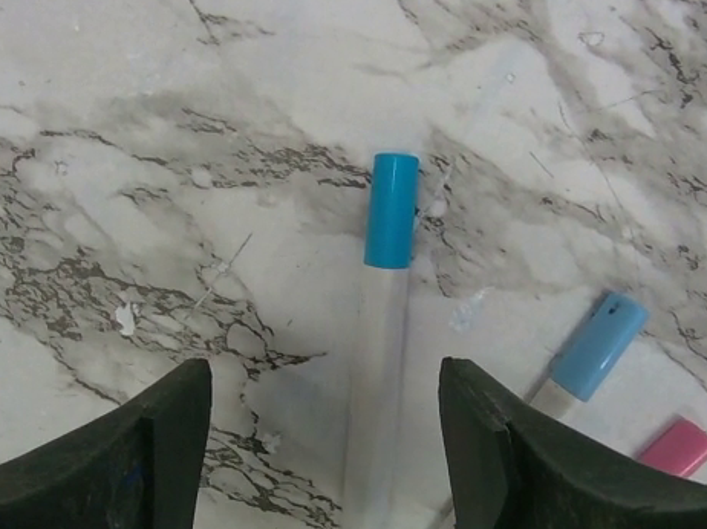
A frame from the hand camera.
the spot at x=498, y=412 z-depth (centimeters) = 10.3
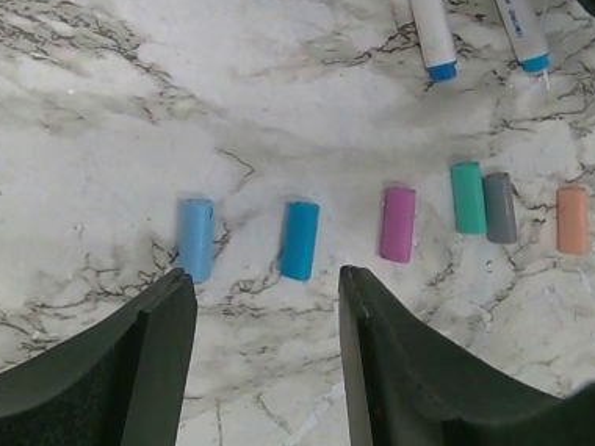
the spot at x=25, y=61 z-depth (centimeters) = 21.2
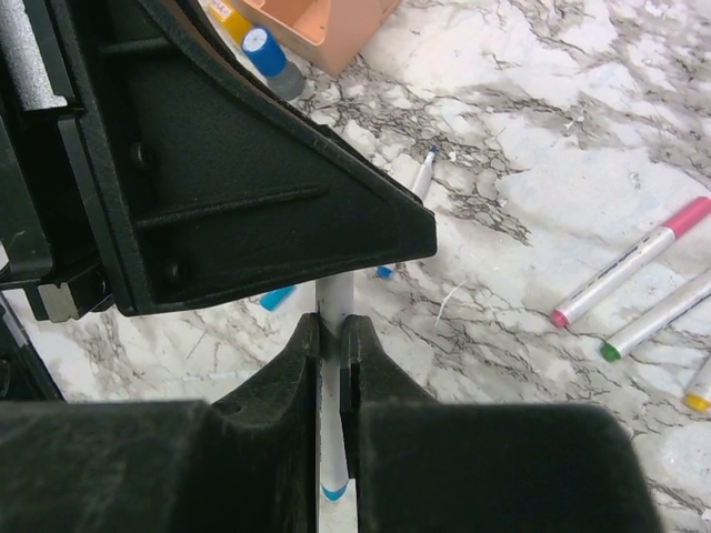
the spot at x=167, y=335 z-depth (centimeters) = 39.4
